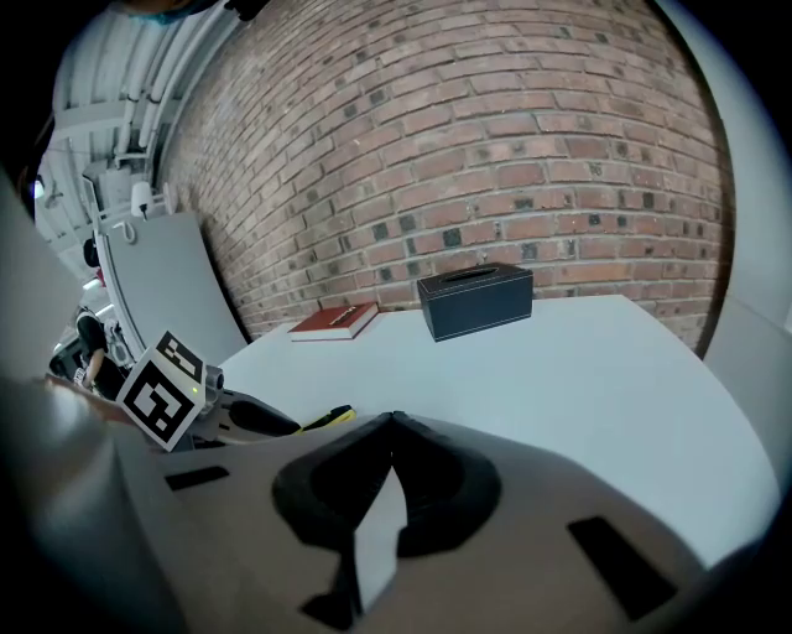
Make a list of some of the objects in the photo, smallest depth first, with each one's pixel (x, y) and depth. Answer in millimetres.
1. black tissue box: [459, 302]; 306 mm
2. red book: [344, 322]; 464 mm

